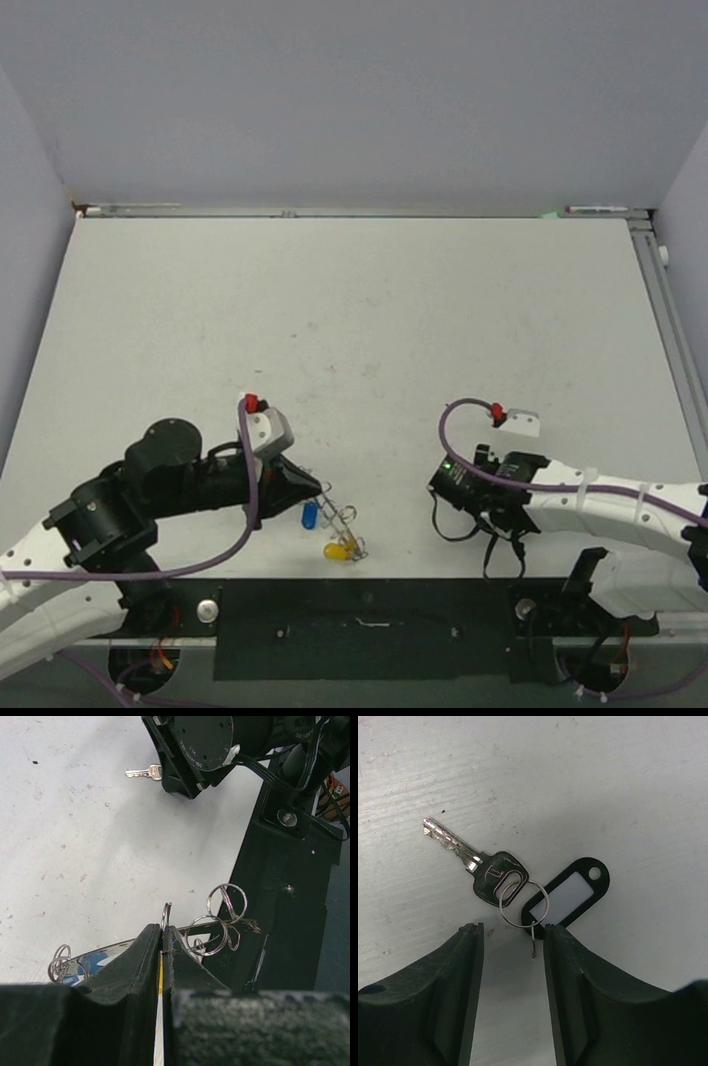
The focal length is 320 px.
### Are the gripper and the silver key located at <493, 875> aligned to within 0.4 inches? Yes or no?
No

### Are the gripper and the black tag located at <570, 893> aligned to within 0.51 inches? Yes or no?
No

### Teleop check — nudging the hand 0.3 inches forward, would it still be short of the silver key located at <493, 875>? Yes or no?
Yes

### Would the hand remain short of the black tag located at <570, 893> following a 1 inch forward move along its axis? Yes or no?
No

